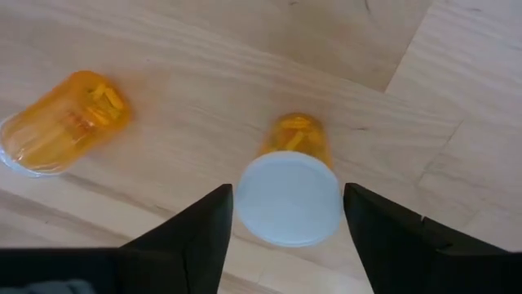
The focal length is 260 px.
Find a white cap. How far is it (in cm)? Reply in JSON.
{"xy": [289, 200], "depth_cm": 10.8}
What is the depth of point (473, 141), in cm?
14.8
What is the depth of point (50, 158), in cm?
16.0
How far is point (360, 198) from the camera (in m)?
0.09
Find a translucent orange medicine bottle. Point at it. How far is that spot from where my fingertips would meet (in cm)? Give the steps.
Where the fingertips would meet: pixel (287, 193), depth: about 10.9 cm
Translucent orange medicine bottle: pixel (80, 113), depth: about 15.7 cm
Forward = object depth - fingertip depth = 15.7 - 10.9 = 4.8 cm
Right of the fingertips: about -11.9 cm
Down from the fingertips: about -3.9 cm
Distance = sqrt(forward^2 + right^2 + down^2) = sqrt(4.8^2 + (-11.9)^2 + (-3.9)^2) = 13.4 cm
